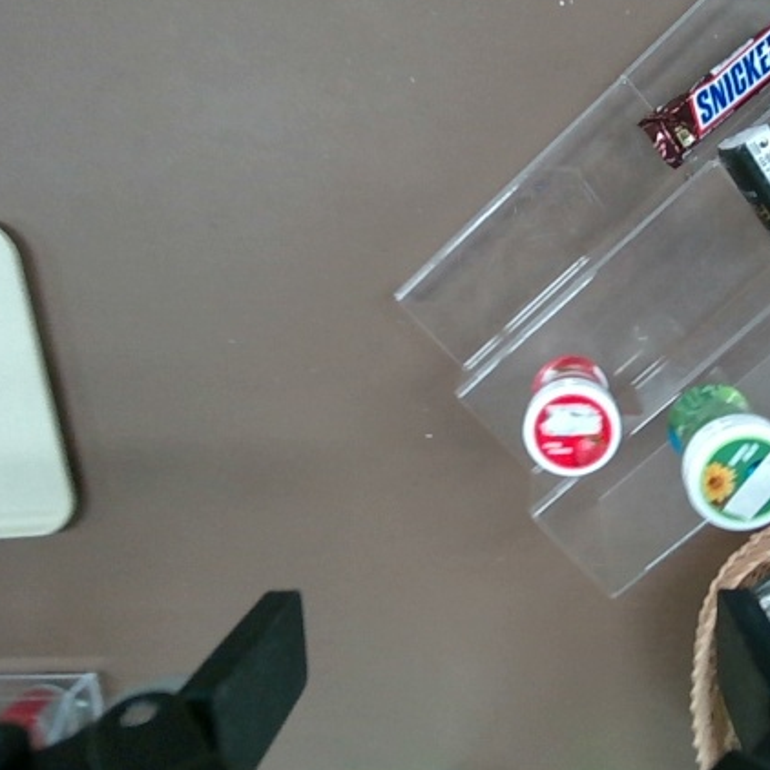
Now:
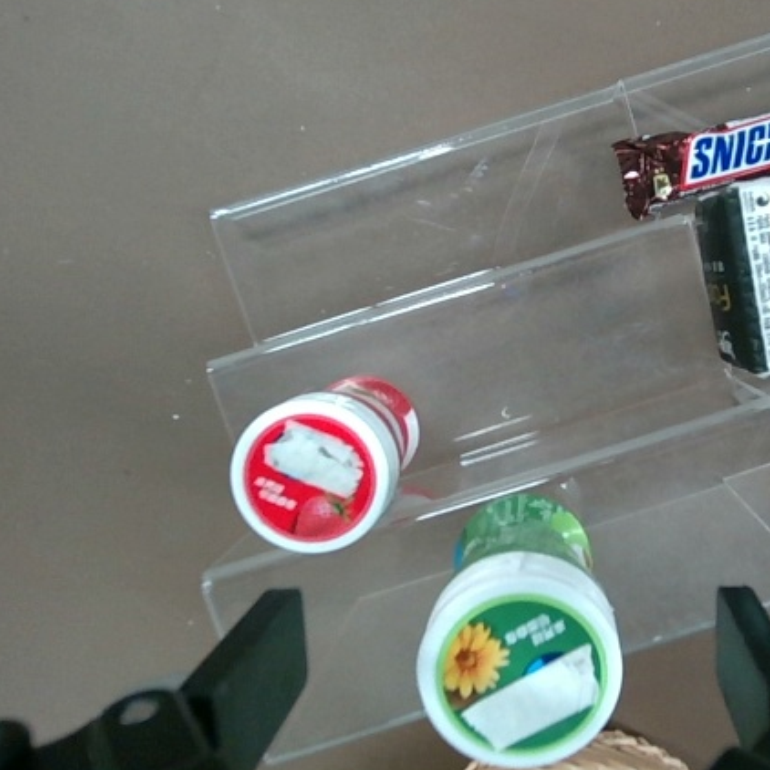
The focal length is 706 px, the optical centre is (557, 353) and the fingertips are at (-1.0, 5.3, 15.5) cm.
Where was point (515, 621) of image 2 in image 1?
[731, 454]
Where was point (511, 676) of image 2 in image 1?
[740, 481]
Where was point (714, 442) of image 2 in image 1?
out of view
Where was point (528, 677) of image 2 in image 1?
[749, 478]
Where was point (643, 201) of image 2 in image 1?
[676, 153]
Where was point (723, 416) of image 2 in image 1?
out of view
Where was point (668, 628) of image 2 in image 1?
out of view
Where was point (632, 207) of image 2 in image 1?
[670, 161]
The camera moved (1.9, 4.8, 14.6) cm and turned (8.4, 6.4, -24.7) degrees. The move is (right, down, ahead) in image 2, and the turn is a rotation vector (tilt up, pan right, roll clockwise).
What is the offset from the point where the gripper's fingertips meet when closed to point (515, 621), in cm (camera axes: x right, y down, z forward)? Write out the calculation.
In image 1: (731, 454)
Lens distortion: small
Corrected for the turn = (731, 454) rotated by (-8.4, -6.4, 24.7) degrees = (575, 606)
Shift in x = 575 - 515 = 60 px
Pixels from centre = 575 - 557 = 18 px
Depth = (focal length · move right - pixels from centre · move ahead) / shift = (706 · 1.9 - 18 · 14.6) / 60 = (1341.4 - 262.8) / 60 = 1078.6 / 60 = 18.0 cm
Right of the camera = (x - centre x) · depth / focal length = (515 - 557) · 18.0 / 706 = -1.1 cm
Down from the camera = (y - centre y) · depth / focal length = (621 - 353) · 18.0 / 706 = 6.8 cm
Offset = (right, down, depth) - fingertips = (-1.1, 6.8, 18.0) - (-1.0, 5.3, 15.5) = (-0.1, 1.5, 2.5) cm
Would closing now pinch that exact spot? no
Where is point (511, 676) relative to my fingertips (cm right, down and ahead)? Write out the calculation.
In image 1: (740, 481)
Lens distortion: small
Corrected for the turn = (740, 481) rotated by (-8.4, -6.4, 24.7) degrees = (573, 636)
Shift in x = 573 - 511 = 62 px
Pixels from centre = 573 - 557 = 16 px
Depth = (focal length · move right - pixels from centre · move ahead) / shift = (706 · 1.9 - 16 · 14.6) / 62 = (1341.4 - 233.6) / 62 = 1107.8 / 62 = 17.9 cm
Right of the camera = (x - centre x) · depth / focal length = (511 - 557) · 17.9 / 706 = -1.2 cm
Down from the camera = (y - centre y) · depth / focal length = (676 - 353) · 17.9 / 706 = 8.2 cm
Offset = (right, down, depth) - fingertips = (-1.2, 8.2, 17.9) - (-1.0, 5.3, 15.5) = (-0.2, 2.9, 2.4) cm
Would closing now pinch that exact spot? no
